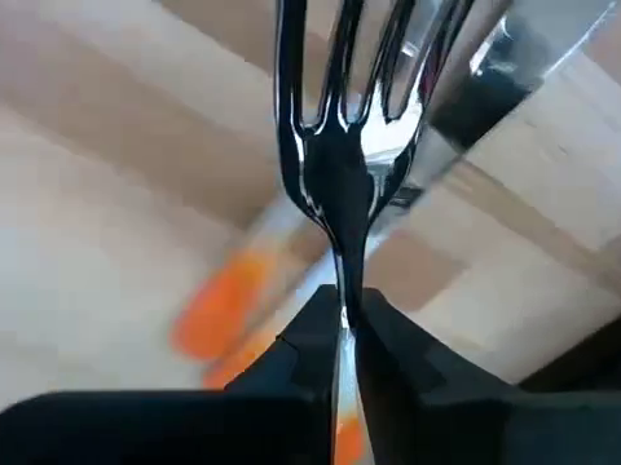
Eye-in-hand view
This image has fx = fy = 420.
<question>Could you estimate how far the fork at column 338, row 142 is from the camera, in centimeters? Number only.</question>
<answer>9.2</answer>
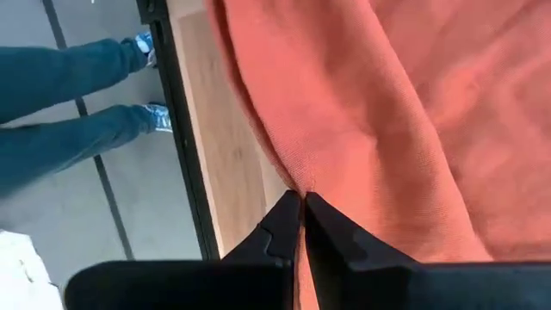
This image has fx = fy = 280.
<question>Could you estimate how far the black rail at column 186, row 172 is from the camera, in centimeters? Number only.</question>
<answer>21.5</answer>
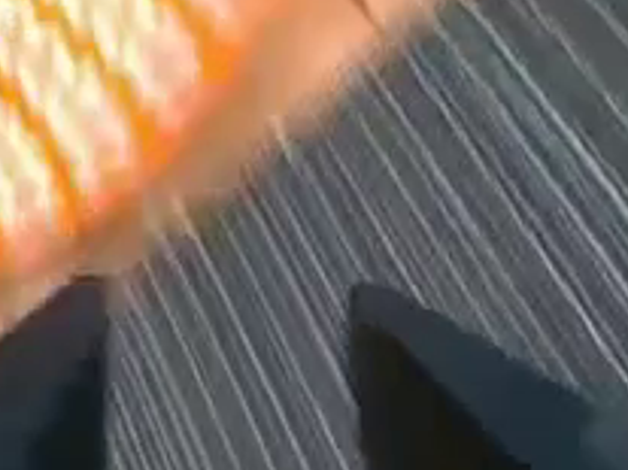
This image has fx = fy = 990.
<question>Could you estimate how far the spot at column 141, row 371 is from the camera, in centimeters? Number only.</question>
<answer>21.0</answer>
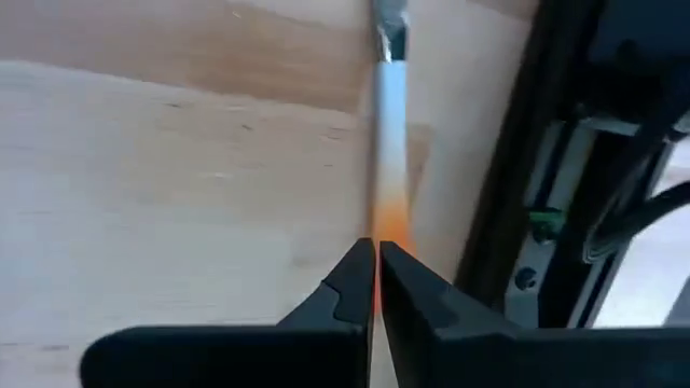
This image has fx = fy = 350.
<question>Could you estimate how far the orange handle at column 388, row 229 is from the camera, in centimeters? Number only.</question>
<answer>13.7</answer>
